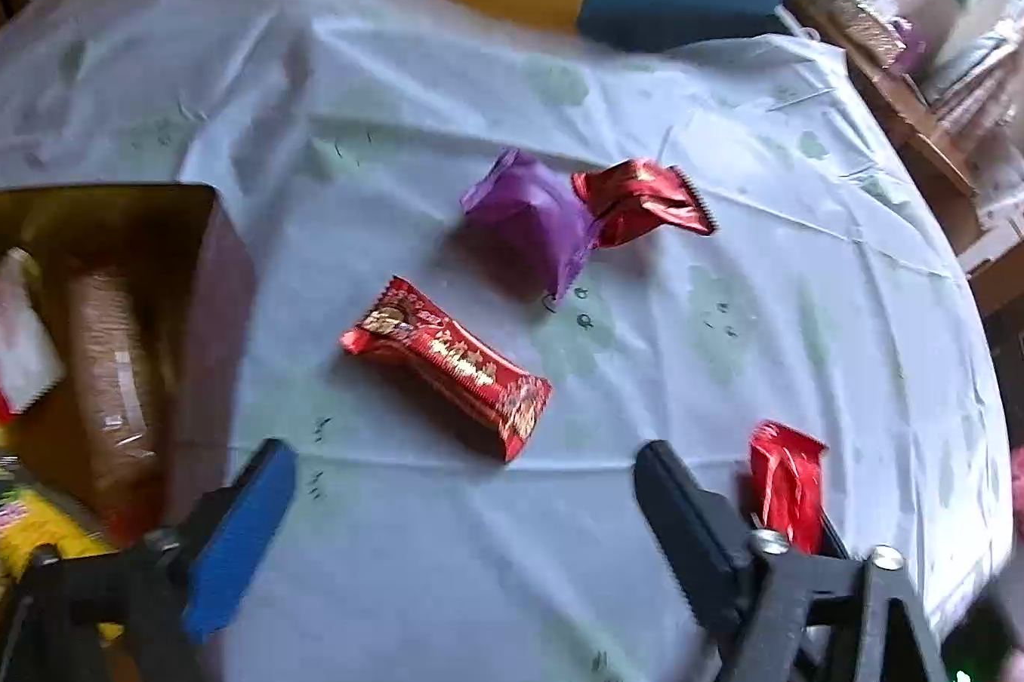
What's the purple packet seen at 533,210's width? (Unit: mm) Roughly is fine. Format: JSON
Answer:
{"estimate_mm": 59}
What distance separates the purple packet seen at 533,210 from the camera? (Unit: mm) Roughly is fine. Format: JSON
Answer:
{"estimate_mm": 191}
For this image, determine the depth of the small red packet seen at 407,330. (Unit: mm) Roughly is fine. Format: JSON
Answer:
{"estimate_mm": 174}
